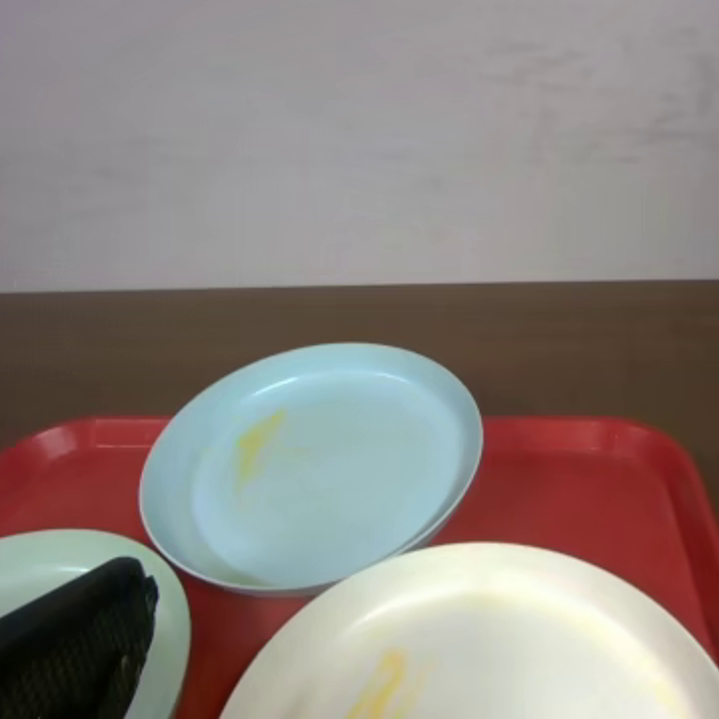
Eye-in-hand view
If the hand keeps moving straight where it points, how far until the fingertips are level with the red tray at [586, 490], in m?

0.229 m

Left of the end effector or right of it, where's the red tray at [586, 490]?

right

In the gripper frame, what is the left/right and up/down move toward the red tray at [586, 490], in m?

0.071 m to the right / 0.148 m down

